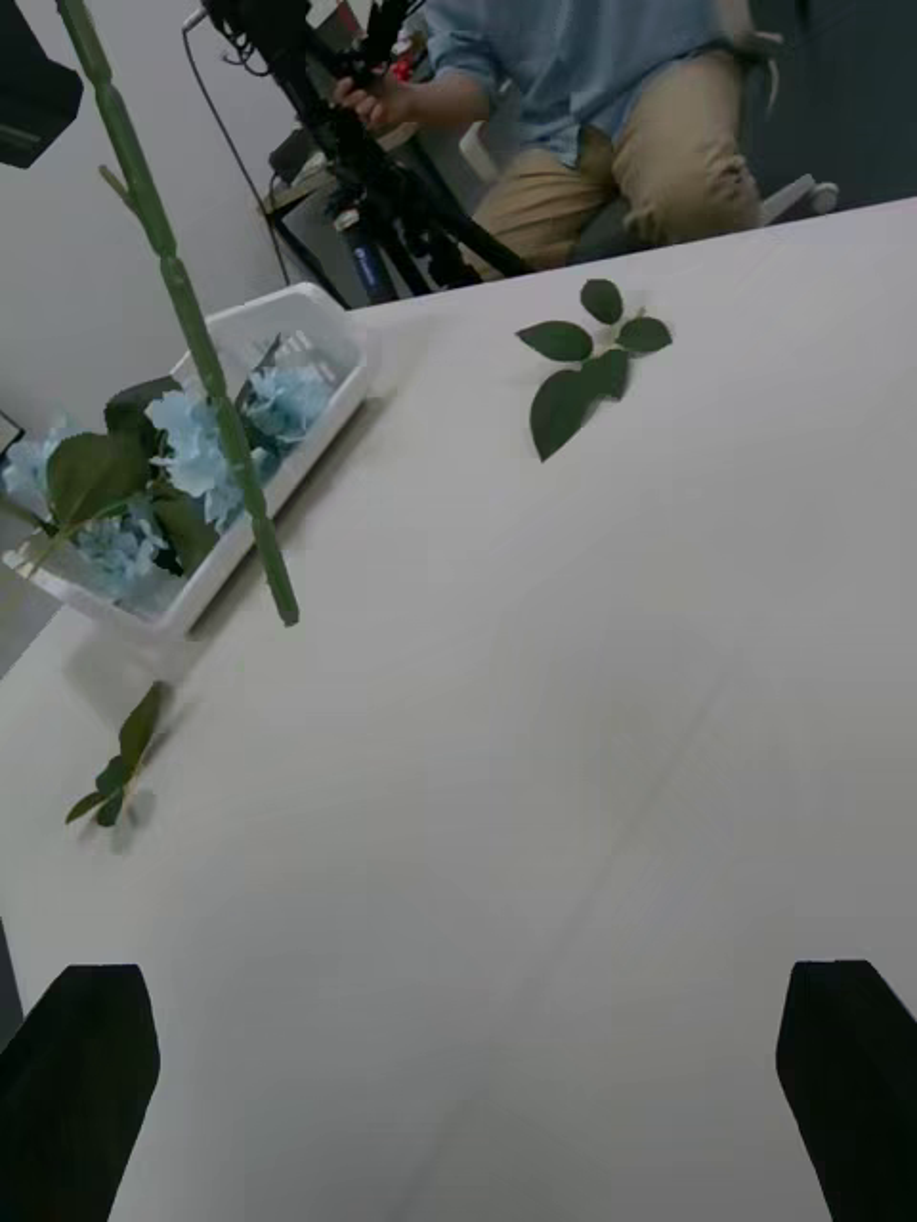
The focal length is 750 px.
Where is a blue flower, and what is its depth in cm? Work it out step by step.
Pixel: (285, 409)
Edges: (253, 374), (316, 421)
Span in pixels = √((316 - 253)² + (421 - 374)²) = 79 px
True span ≈ 7.1 cm
Distance from the camera = focal length · true span / span in pixels = 750 · 7.1 / 79 = 67.4 cm
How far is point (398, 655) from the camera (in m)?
0.484
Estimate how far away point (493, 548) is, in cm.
49.2
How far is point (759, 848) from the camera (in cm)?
28.2
